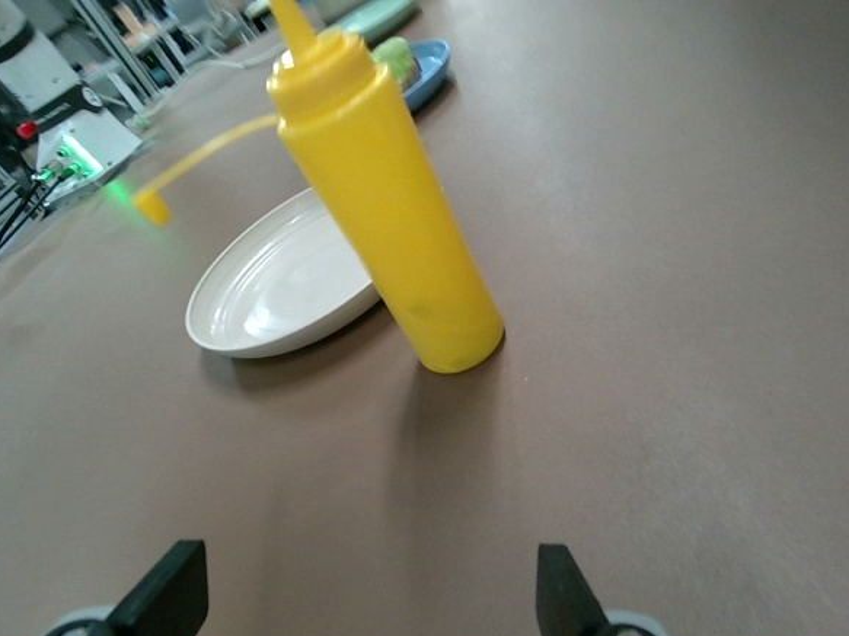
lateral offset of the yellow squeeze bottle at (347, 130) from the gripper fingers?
left 0.012 m
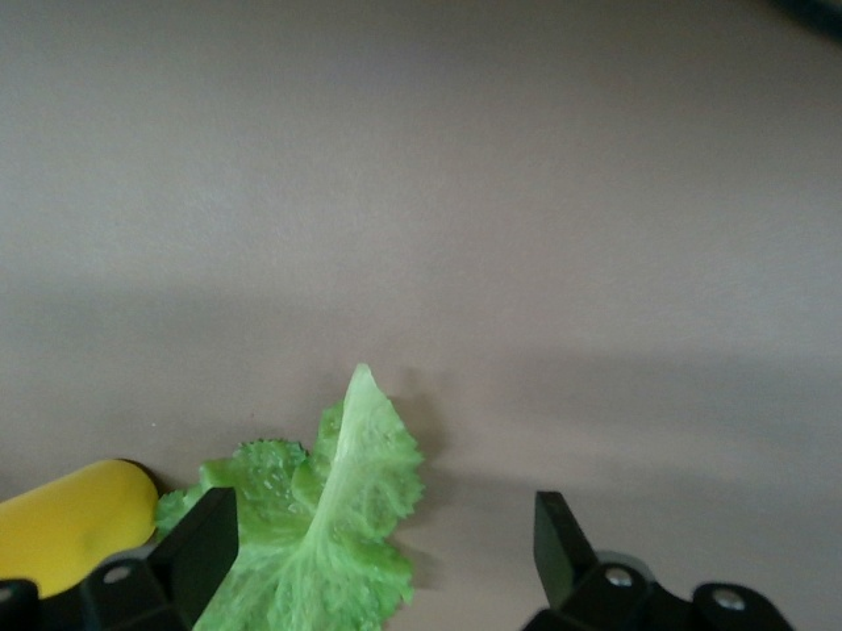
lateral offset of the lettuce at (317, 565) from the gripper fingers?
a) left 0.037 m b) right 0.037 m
a)
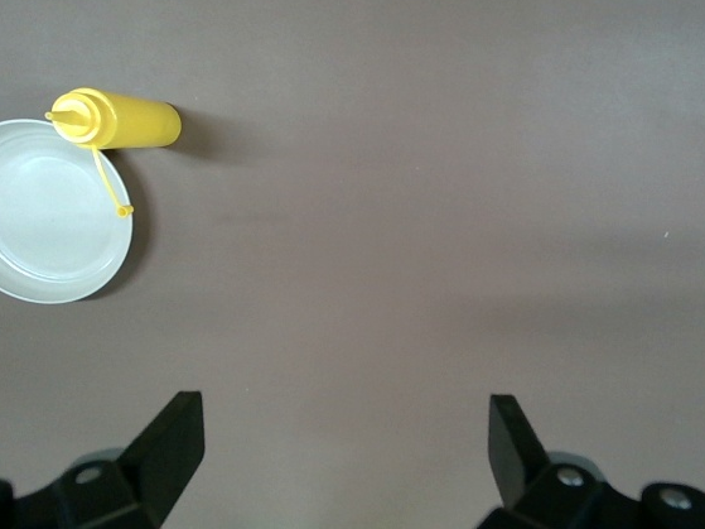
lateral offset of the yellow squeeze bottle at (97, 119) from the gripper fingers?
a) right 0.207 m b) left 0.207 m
b)
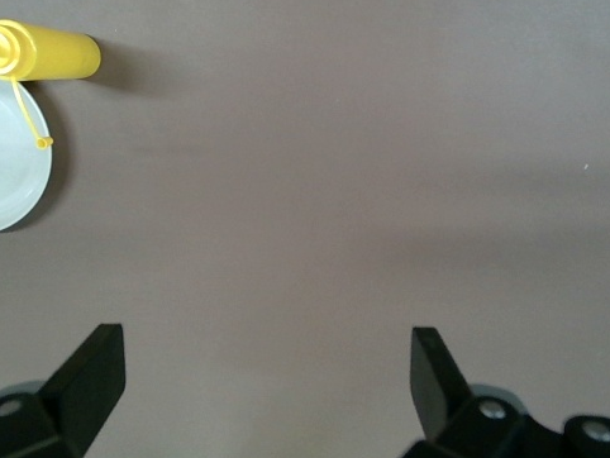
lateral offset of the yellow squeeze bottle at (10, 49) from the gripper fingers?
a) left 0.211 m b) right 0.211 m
a)
